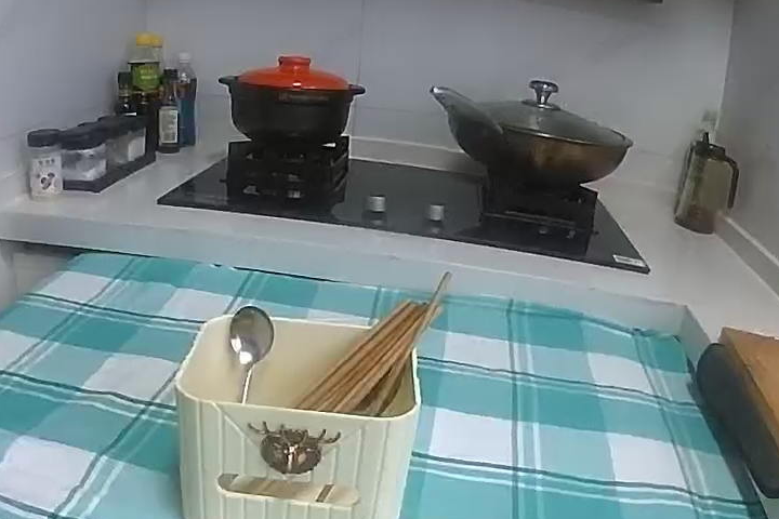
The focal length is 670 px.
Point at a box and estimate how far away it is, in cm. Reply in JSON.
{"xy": [276, 475], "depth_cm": 43.2}
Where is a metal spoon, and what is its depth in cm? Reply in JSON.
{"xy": [252, 328], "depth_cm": 51.4}
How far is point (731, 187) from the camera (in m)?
1.03
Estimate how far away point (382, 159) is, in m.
1.34
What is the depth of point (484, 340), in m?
0.77
